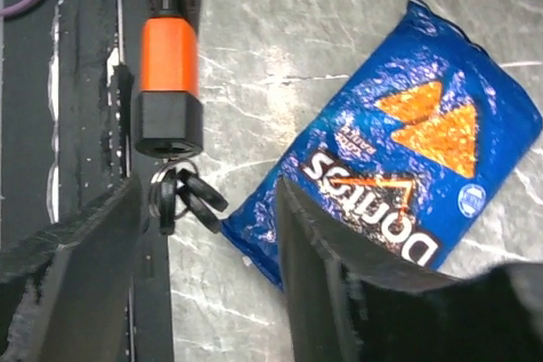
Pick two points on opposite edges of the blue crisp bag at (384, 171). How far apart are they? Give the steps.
True span ≈ 16.4 cm
Opposite edges: (318, 115), (461, 236)
Apparent span = √((461 − 318)² + (236 − 115)²) = 187 px
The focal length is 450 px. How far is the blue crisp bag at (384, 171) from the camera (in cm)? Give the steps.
Depth = focal length × true span / apparent span = 450 × 16.4 / 187 = 39.5 cm
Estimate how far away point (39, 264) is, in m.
0.078
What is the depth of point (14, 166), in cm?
42.9
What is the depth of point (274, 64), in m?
0.456
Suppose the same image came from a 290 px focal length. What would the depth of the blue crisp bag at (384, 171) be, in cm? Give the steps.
Depth = focal length × true span / apparent span = 290 × 16.4 / 187 = 25.4 cm
